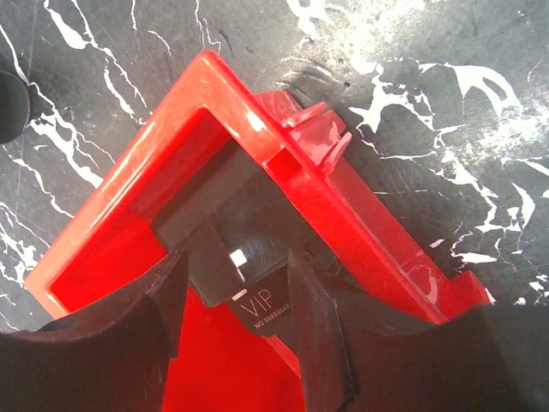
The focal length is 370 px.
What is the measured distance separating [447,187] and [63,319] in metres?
0.147

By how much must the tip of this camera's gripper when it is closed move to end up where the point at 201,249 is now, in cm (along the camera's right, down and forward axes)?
(-1.8, -0.1, 1.4)

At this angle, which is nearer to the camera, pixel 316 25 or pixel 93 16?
pixel 316 25

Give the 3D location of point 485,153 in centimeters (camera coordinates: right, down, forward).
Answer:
(8.1, -2.0, 15.1)

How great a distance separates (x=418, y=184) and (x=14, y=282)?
0.948ft

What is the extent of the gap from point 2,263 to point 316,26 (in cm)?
27.6

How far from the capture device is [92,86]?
0.191 m

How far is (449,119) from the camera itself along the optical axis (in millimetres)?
150

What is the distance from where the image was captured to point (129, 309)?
0.082 m

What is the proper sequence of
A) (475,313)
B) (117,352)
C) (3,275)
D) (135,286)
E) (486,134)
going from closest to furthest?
(475,313) → (117,352) → (135,286) → (486,134) → (3,275)

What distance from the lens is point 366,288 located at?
102mm

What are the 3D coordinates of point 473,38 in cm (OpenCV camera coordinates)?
(7.1, -6.0, 14.0)

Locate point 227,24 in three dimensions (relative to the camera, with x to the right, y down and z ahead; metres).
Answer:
(-0.021, -0.079, 0.161)

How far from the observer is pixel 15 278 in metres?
0.265

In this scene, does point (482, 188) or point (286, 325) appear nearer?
point (482, 188)

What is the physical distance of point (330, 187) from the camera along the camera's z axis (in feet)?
0.325

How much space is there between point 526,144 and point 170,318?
0.142 m

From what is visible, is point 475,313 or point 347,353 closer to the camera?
point 475,313

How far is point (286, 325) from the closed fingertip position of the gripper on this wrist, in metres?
0.057

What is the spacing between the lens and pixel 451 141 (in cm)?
15.3

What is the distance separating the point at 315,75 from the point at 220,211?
0.228 ft

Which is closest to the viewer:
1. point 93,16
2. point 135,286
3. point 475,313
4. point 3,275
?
point 475,313

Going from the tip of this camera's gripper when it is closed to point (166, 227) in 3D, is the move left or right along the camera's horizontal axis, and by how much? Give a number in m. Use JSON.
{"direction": "left", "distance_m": 0.034}

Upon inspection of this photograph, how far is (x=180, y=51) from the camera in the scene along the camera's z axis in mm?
171

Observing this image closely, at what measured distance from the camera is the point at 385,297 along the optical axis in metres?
0.101

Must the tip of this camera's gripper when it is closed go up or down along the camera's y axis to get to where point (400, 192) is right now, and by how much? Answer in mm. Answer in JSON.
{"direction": "up", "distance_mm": 26}

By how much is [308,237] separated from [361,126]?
0.055 meters
